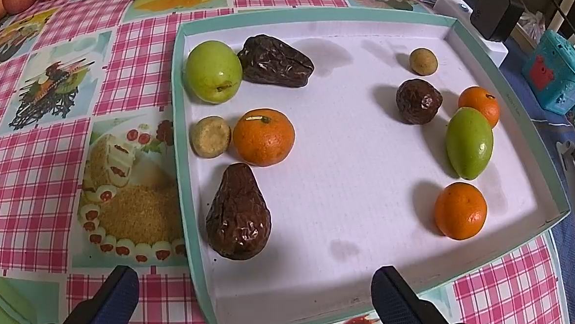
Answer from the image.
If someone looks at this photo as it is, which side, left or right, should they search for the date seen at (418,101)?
right

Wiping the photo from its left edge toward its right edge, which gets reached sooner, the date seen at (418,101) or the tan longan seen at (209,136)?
the tan longan

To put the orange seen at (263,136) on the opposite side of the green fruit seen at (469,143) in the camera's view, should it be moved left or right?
right

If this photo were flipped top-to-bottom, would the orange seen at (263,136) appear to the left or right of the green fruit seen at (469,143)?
left

